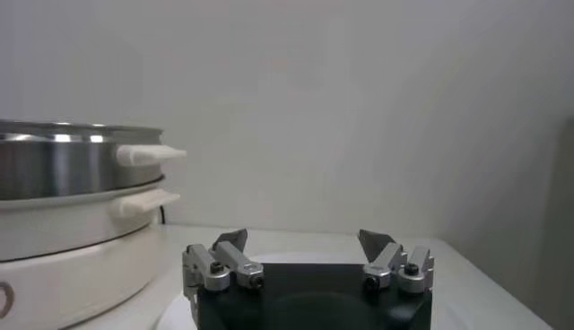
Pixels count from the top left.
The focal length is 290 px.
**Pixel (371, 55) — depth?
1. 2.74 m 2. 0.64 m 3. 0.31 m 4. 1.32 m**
2. 0.64 m

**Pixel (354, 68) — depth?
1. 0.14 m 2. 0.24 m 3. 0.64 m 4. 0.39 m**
3. 0.64 m

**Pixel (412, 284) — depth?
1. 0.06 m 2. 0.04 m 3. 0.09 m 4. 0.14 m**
4. 0.14 m

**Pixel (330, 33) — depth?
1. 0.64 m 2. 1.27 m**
1. 0.64 m

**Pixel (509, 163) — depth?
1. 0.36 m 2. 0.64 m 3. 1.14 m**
2. 0.64 m

